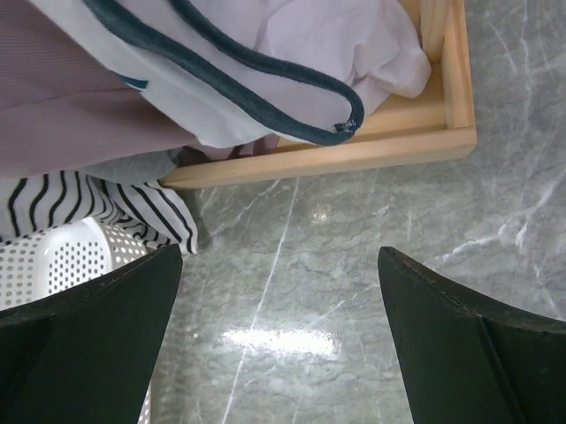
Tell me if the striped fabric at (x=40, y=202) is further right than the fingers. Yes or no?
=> No
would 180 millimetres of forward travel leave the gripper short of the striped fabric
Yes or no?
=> No
